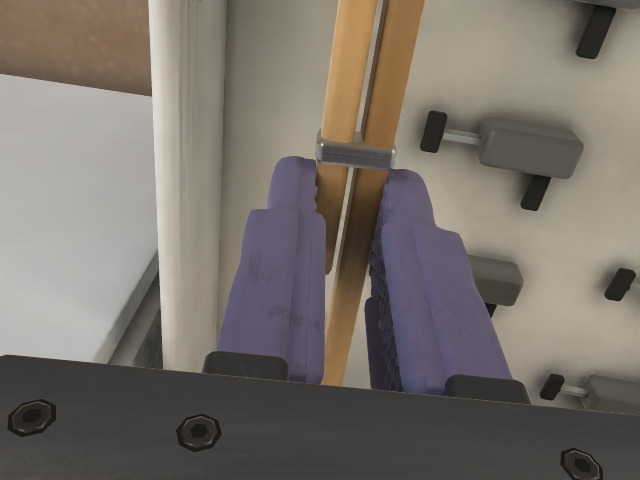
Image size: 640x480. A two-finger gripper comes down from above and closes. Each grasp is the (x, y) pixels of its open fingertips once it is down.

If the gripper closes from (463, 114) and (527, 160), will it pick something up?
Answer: No

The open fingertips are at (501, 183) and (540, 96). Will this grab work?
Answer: Yes

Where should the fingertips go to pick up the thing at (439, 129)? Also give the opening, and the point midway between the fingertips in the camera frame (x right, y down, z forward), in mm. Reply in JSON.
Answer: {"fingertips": [[483, 175], [509, 97]], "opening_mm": 45, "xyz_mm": [94, -54, 292]}

